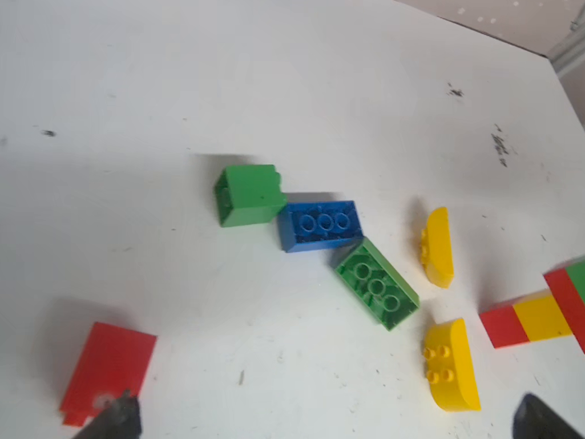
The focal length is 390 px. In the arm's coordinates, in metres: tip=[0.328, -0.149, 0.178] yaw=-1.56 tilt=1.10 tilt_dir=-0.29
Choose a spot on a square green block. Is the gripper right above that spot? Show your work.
Square green block: pixel (248, 194)
Spot straight below the gripper: (181, 432)
Error right in the image ≈ 0.014 m
Error up in the image ≈ 0.133 m
Image right, in the arm's axes = (cos(yaw), sin(yaw)) = (cos(-1.56), sin(-1.56)) = (0.011, -1.000)
Image up, in the arm's axes = (-sin(yaw), cos(yaw)) = (1.000, 0.011)
Move = error right × image right + error up × image up = 0.014 × (0.011, -1.000) + 0.133 × (1.000, 0.011) = (0.133, -0.013) m
New position = tip + move = (0.328, -0.149) + (0.133, -0.013) = (0.461, -0.162) m
Length of the move = √(0.133² + (-0.013)²) = 0.134 m
Lined up (within 0.02 m)? 0.134 ≥ 0.02, so no
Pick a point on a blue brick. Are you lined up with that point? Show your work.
Blue brick: pixel (313, 225)
Spot straight below the gripper: (181, 432)
Error right in the image ≈ 0.069 m
Error up in the image ≈ 0.129 m
Image right, in the arm's axes = (cos(yaw), sin(yaw)) = (cos(-1.56), sin(-1.56)) = (0.011, -1.000)
Image up, in the arm's axes = (-sin(yaw), cos(yaw)) = (1.000, 0.011)
Move = error right × image right + error up × image up = 0.069 × (0.011, -1.000) + 0.129 × (1.000, 0.011) = (0.130, -0.068) m
New position = tip + move = (0.328, -0.149) + (0.130, -0.068) = (0.458, -0.217) m
Length of the move = √(0.130² + (-0.068)²) = 0.147 m
Lined up (within 0.02 m)? 0.147 ≥ 0.02, so no
